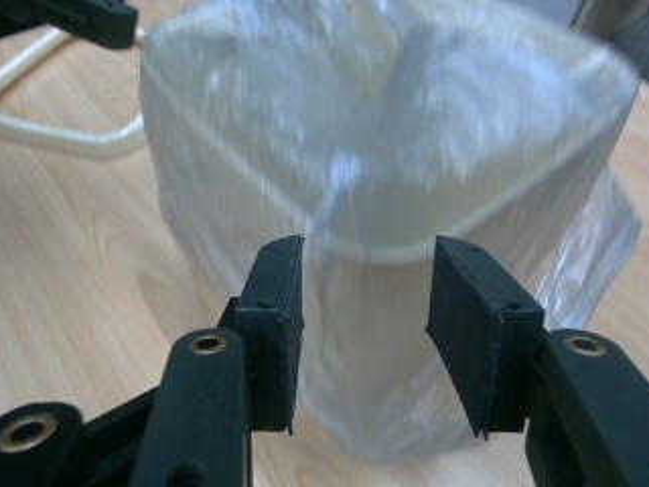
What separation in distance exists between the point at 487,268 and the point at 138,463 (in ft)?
0.22

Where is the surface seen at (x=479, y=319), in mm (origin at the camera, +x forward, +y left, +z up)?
(75, -27, -13)

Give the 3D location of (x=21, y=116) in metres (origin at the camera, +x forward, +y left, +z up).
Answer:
(0.375, 0.258, 0.108)

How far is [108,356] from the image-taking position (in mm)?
252

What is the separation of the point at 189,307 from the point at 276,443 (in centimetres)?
9.7

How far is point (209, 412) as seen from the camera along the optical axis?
54mm

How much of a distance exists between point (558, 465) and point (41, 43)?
1.716 feet

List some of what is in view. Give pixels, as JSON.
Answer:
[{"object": "bin", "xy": [364, 317]}]

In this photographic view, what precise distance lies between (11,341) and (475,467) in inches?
10.51

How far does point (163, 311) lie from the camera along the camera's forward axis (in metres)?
0.27

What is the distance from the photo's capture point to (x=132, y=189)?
1.078ft

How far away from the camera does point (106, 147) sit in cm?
34.3

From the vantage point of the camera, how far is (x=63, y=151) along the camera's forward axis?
0.35m

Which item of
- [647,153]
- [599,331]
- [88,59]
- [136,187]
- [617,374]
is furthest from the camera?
[88,59]

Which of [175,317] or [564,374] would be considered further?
[175,317]

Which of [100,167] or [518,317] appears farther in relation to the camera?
[100,167]

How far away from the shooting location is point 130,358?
0.826 ft

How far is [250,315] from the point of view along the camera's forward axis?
7.3 cm
